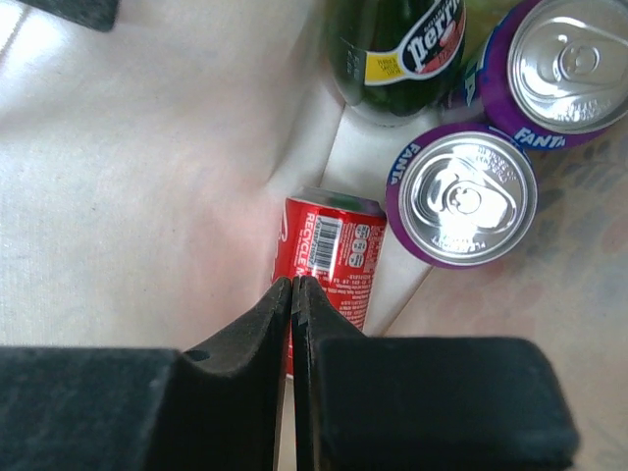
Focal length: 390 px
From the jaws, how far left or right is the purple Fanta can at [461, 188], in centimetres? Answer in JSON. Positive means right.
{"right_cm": 6.9}
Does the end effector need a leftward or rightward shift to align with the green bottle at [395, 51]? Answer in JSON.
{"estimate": "right"}
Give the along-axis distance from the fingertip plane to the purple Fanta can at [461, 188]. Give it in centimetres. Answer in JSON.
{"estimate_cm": 3.4}
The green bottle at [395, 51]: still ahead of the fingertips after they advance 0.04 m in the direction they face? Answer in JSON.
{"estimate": true}
